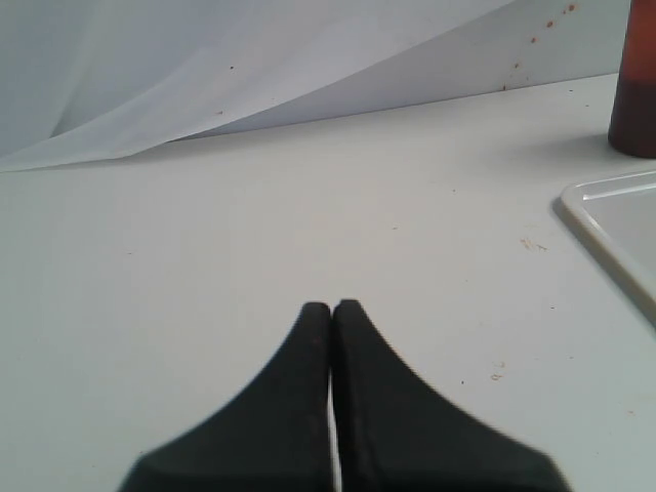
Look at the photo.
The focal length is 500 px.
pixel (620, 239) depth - 39.8 centimetres
